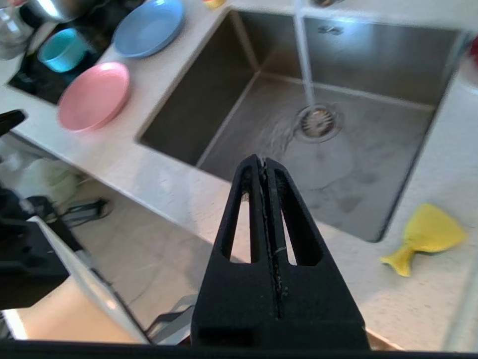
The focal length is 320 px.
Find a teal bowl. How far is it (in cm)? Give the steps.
Position in the image: (62, 50)
Endpoints: (47, 67), (79, 35)
Span in pixels = √((79 − 47)² + (67 − 35)²) = 45 px
True span ≈ 12.5 cm
Distance = focal length × true span ÷ span in pixels = 320 × 12.5 ÷ 45 = 88.9 cm
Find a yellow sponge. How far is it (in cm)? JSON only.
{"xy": [434, 233], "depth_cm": 39.8}
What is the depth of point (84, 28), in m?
0.949
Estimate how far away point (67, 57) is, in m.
0.882
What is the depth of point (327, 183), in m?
0.728
